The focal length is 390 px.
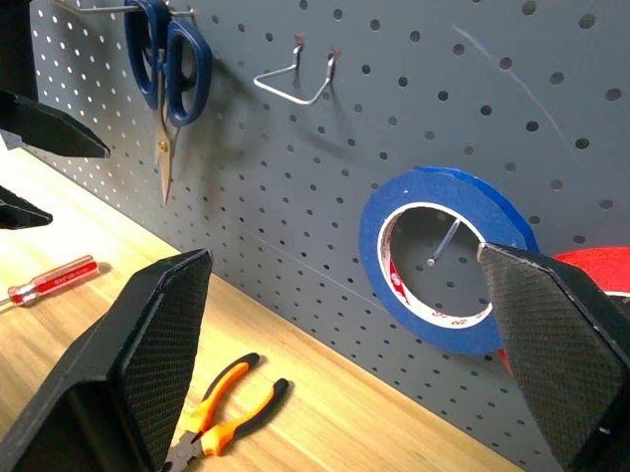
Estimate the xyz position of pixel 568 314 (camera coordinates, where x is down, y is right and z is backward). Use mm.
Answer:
(14, 46, -70)

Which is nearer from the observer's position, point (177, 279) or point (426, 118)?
point (177, 279)

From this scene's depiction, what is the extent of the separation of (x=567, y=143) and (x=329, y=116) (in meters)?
0.140

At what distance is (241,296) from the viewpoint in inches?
17.27

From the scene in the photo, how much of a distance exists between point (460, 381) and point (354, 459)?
0.360 ft

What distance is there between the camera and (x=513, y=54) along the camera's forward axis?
0.190 metres

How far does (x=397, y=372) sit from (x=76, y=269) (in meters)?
0.357

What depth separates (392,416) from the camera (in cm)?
35.3

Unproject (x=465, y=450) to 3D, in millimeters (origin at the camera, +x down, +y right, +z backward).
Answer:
(187, 131, -340)

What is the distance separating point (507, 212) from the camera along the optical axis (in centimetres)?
19.6

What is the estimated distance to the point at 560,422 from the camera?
0.238 ft

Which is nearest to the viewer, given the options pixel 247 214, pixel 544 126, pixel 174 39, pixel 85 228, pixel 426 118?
pixel 544 126

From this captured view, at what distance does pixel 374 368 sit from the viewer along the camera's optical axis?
1.264 feet

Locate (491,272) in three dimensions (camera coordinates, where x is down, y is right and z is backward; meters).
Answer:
(0.009, 0.046, -0.101)

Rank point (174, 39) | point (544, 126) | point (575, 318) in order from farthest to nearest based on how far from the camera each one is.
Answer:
point (174, 39), point (544, 126), point (575, 318)

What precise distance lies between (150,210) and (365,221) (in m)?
0.323

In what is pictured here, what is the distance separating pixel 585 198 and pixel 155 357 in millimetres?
222

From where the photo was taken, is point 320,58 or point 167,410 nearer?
point 167,410

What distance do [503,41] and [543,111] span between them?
4.0 centimetres

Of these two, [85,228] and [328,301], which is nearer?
[328,301]

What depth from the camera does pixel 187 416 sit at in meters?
0.329

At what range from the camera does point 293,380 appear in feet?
1.201

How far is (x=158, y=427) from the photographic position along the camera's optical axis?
0.069 m
